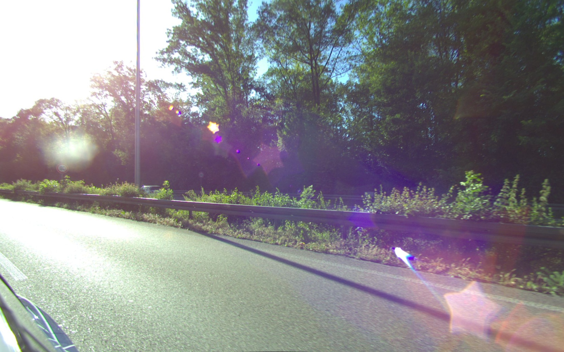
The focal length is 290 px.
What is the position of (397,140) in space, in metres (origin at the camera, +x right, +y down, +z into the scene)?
(9.27, -2.56, 22.62)

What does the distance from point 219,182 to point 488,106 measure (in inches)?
1068

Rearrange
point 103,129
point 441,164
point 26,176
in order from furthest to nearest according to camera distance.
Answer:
point 26,176 → point 103,129 → point 441,164

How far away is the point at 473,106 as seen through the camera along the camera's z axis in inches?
729

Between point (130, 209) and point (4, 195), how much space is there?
946 inches

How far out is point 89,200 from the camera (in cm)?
1539

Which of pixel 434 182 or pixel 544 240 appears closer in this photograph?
pixel 544 240

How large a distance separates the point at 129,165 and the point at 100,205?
35.3 m

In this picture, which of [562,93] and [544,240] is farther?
[562,93]

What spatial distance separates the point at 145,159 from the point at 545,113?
4436 centimetres

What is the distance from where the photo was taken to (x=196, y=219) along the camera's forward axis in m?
10.2

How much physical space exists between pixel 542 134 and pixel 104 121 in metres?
86.4

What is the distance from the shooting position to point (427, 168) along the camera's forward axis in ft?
68.9

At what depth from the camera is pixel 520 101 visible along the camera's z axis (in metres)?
16.4

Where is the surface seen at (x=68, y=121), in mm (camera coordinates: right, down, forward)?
(-53445, -13415, 74716)

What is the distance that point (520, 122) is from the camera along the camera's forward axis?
17.3m

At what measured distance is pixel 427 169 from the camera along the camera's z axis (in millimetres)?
21183

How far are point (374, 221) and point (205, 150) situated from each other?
32512mm

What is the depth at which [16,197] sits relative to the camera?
24723 millimetres

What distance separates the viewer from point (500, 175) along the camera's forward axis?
18365mm

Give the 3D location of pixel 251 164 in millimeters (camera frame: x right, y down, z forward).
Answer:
(-3170, -1253, 34860)

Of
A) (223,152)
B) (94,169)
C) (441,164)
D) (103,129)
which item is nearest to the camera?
(441,164)

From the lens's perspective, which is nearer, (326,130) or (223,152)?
(326,130)
